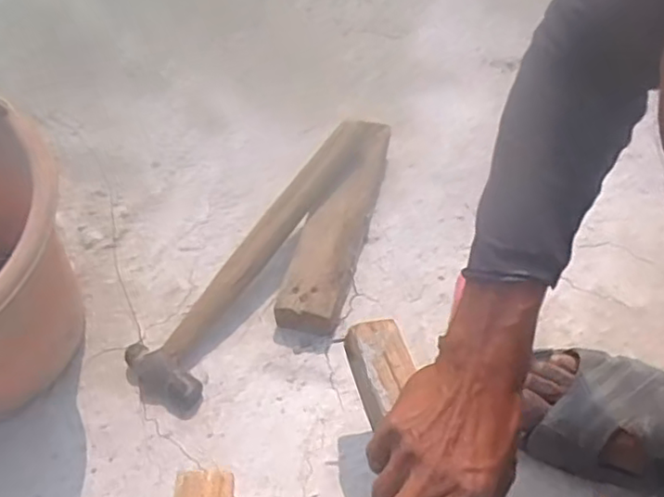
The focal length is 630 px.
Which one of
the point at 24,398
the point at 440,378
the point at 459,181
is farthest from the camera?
the point at 459,181

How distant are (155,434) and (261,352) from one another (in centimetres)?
11.6

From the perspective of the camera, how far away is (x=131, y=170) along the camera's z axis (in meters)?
0.73

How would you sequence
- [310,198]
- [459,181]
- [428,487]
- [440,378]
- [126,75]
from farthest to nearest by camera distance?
[126,75] > [459,181] > [310,198] > [440,378] > [428,487]

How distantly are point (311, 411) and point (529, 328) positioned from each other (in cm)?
23.0

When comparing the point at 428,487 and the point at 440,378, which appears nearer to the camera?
the point at 428,487

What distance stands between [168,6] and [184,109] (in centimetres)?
49.1

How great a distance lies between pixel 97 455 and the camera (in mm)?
535

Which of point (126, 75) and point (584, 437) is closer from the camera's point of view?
point (584, 437)

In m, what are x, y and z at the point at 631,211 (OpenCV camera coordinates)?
(0.334, -0.041, 0.708)

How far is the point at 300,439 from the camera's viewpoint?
542 mm

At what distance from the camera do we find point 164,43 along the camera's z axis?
2.749 ft

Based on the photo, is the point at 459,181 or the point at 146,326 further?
the point at 459,181

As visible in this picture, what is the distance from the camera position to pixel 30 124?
78.8cm

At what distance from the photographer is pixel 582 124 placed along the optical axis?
393 millimetres

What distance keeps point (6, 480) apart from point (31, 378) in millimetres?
85

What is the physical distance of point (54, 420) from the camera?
0.56 meters

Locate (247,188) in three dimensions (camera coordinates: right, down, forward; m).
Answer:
(-0.095, -0.067, 0.713)

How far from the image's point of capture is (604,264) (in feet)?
2.13

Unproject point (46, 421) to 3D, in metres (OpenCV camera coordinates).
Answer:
(-0.250, 0.152, 0.557)

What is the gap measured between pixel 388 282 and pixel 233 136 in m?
0.27

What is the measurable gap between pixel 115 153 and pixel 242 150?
0.493 ft

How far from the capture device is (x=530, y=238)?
1.302ft
